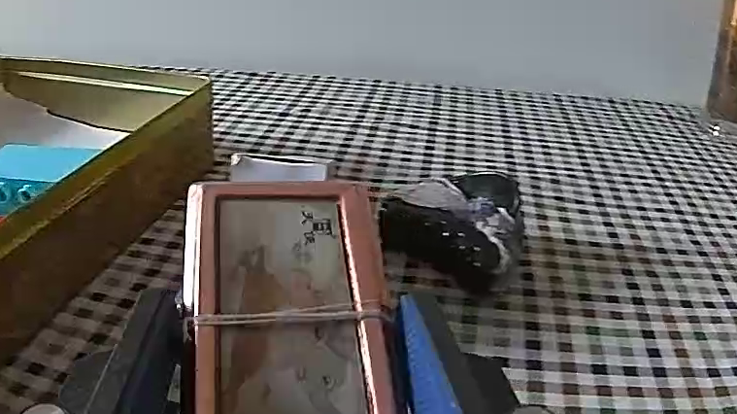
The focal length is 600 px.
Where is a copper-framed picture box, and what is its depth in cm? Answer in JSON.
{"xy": [291, 337], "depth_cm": 10.8}
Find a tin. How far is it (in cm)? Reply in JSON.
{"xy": [44, 250], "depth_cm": 21.3}
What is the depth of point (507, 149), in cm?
38.7
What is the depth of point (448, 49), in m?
0.520
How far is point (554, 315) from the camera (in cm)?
22.5
